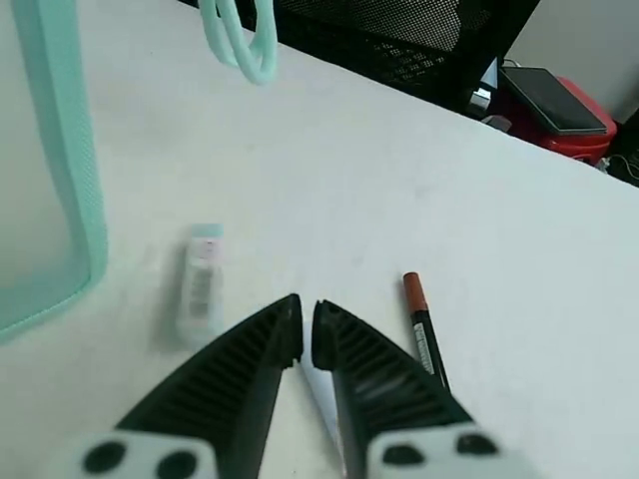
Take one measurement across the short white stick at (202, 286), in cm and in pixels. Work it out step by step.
Real size ≈ 1.9 cm
Edges: (180, 287), (220, 286)
Size in pixels = sqrt((220 - 180)^2 + (287 - 286)^2) = 40 px
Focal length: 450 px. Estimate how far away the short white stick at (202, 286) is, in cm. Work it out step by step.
Depth = focal length * real size / size in pixels = 450 * 1.9 / 40 = 21.4 cm
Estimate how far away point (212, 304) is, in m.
0.215
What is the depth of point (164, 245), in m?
0.228
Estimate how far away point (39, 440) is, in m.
0.167
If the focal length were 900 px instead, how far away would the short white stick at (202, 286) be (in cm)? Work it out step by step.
Depth = focal length * real size / size in pixels = 900 * 1.9 / 40 = 42.8 cm
